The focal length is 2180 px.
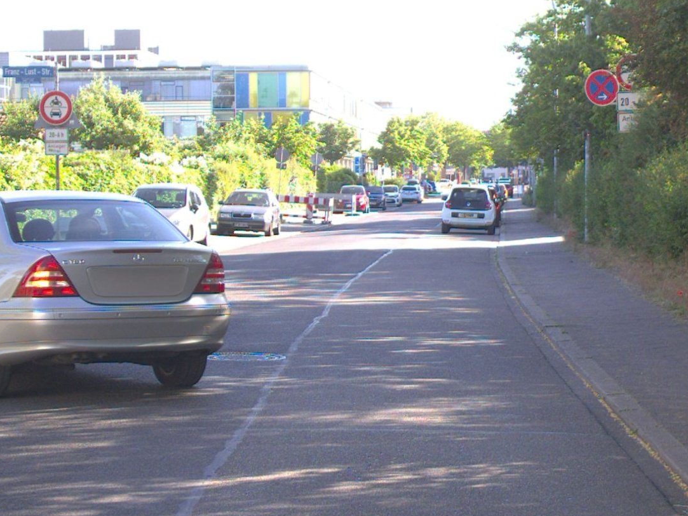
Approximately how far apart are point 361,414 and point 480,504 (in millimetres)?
3533

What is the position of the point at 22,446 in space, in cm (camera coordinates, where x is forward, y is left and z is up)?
(1198, 176, -102)

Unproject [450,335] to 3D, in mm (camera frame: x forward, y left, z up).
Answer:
(19492, -947, -686)

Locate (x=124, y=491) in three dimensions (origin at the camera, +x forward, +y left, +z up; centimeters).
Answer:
(1021, 102, -108)

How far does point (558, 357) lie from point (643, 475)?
268 inches

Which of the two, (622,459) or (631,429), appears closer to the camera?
(622,459)

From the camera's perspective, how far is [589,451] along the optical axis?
38.4ft

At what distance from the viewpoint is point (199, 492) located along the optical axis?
10309mm

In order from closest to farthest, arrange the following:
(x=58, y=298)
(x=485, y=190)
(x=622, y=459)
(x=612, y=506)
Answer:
1. (x=612, y=506)
2. (x=622, y=459)
3. (x=58, y=298)
4. (x=485, y=190)

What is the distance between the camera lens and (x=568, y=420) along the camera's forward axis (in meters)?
13.1

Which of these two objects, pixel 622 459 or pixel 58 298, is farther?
pixel 58 298

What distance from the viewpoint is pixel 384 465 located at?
10.9m

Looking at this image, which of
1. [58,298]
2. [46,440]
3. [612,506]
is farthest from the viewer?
[58,298]

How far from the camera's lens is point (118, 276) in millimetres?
14220

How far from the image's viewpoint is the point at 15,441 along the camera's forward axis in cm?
1214

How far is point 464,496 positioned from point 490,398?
14.4 ft

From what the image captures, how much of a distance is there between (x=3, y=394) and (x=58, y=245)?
3.72 ft

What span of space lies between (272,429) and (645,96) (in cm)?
2416

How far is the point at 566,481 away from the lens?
10531 millimetres

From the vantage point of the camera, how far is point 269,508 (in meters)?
9.58

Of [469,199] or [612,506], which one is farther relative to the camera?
[469,199]

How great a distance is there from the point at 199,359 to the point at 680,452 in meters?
4.67

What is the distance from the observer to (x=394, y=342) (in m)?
18.6
